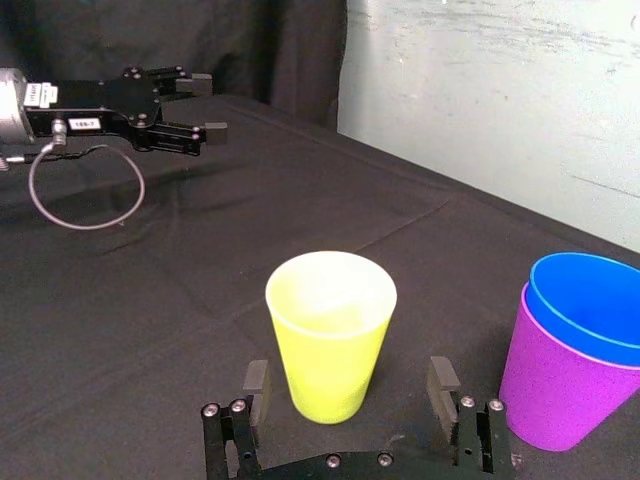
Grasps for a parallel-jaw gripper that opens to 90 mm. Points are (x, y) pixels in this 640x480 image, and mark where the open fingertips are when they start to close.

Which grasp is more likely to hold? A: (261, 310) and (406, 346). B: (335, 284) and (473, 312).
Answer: A

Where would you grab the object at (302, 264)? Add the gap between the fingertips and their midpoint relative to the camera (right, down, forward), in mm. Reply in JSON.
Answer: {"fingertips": [[249, 326], [410, 333]], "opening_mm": 85, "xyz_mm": [3, 45, 209]}

